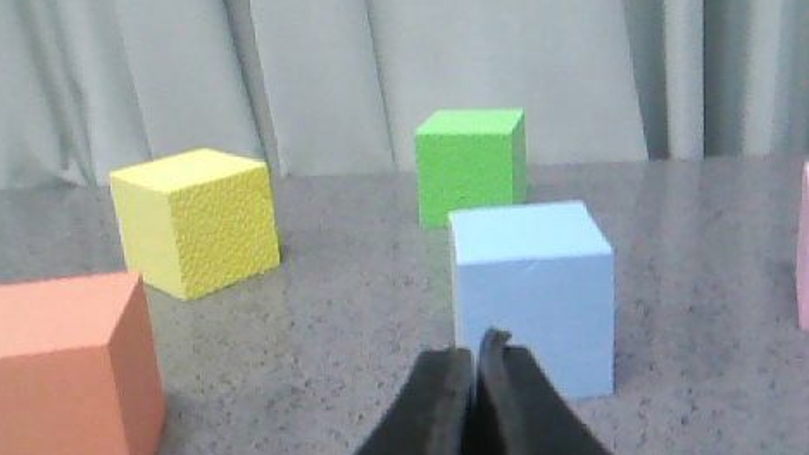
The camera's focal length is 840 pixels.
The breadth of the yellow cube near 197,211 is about 8 centimeters.
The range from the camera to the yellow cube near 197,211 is 44 centimeters.
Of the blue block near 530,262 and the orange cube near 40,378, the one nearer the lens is the orange cube.
